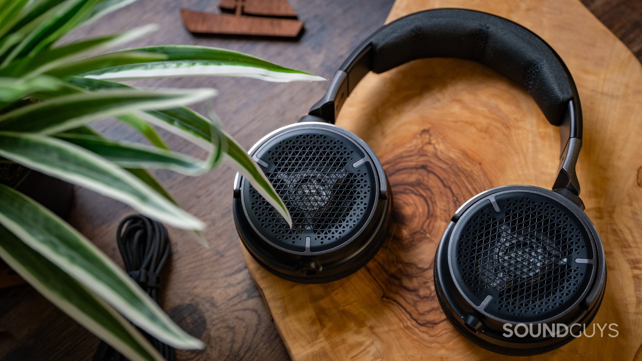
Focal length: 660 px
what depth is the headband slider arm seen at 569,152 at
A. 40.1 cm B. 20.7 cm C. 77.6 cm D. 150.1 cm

A

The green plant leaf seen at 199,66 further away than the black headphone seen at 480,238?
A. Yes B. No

B

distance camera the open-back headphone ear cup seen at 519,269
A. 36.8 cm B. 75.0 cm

A

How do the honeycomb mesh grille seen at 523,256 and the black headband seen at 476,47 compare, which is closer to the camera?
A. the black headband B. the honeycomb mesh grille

B

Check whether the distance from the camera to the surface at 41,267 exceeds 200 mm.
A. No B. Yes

B

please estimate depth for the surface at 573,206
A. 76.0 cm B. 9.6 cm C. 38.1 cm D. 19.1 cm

C

